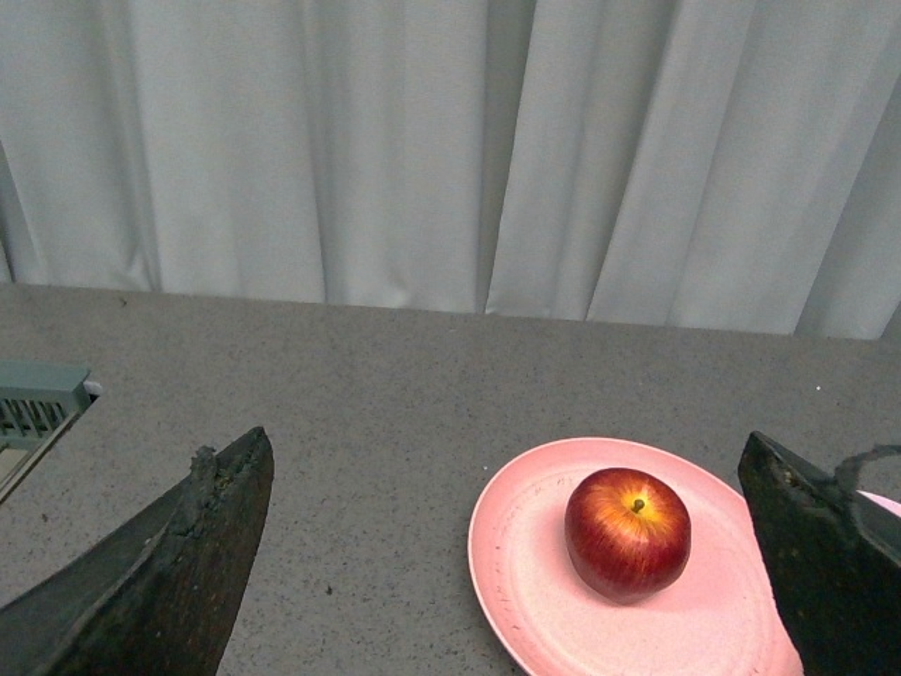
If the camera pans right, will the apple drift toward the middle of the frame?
yes
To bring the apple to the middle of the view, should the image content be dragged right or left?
left
